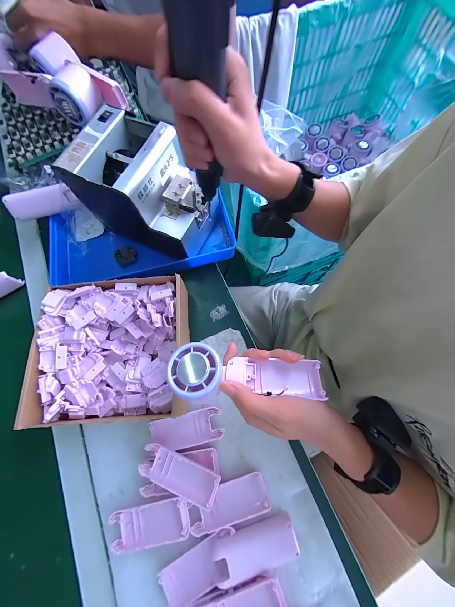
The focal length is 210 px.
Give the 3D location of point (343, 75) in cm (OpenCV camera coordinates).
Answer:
(34.6, -67.6, 63.8)

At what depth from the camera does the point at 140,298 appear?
316 millimetres

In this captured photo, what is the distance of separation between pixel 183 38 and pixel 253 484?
447mm

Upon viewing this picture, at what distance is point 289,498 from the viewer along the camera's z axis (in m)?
0.287

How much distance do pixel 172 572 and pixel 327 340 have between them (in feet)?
1.156

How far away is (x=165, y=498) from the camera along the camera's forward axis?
27.5 cm

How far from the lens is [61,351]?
0.962 feet

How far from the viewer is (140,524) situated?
0.272 meters

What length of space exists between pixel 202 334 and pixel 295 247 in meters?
0.362

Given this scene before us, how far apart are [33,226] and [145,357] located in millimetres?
362

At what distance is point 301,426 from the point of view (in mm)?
203

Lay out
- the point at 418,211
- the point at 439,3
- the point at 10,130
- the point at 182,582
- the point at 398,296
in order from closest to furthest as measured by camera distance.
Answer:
the point at 418,211
the point at 398,296
the point at 182,582
the point at 10,130
the point at 439,3

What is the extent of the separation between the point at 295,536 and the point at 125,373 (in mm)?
307

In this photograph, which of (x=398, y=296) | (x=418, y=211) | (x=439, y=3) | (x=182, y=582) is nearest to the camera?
(x=418, y=211)

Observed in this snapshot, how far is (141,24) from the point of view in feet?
1.232

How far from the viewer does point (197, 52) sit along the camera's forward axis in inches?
5.91

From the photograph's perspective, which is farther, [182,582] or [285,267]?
[285,267]

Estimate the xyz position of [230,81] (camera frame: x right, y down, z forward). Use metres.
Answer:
(0.002, -0.178, 0.172)

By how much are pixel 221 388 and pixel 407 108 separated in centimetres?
98.2

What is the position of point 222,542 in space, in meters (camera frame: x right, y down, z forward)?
(-0.006, 0.295, 0.265)

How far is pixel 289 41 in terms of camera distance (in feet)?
1.687

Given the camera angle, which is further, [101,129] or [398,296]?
[101,129]

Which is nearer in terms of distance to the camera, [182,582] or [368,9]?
[182,582]
